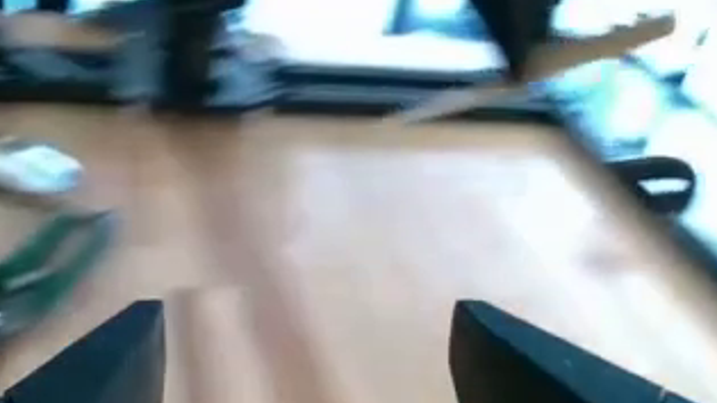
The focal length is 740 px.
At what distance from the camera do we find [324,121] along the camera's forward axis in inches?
26.41

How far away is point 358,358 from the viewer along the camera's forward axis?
0.446 meters

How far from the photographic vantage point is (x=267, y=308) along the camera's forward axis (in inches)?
18.10

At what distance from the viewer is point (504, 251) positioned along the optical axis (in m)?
0.574

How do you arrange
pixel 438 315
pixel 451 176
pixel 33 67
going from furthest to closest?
pixel 451 176 → pixel 33 67 → pixel 438 315

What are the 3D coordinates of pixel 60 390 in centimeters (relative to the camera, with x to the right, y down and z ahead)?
(-3.0, 1.9, 7.1)

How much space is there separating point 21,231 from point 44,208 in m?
0.029

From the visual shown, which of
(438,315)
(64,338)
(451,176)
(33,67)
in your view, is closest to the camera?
(64,338)

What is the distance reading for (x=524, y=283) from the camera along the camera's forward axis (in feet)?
1.791

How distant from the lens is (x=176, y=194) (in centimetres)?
53.0

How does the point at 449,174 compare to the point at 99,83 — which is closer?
the point at 99,83

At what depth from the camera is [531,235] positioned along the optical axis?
1.972ft

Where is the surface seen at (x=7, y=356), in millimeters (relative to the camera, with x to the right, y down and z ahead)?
(-191, 85, 378)

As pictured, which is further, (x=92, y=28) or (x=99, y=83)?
(x=92, y=28)

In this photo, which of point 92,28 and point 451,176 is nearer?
point 451,176

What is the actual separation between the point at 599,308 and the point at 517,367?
48.5cm

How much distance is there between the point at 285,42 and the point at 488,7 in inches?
16.77

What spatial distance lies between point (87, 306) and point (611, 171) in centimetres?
48.6

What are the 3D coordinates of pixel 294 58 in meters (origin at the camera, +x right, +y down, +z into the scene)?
(-0.065, -0.141, 0.726)

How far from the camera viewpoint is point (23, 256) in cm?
42.0

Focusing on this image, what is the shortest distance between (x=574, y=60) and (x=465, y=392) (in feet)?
1.008

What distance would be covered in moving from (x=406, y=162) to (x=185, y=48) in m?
0.211

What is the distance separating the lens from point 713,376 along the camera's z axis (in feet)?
1.688
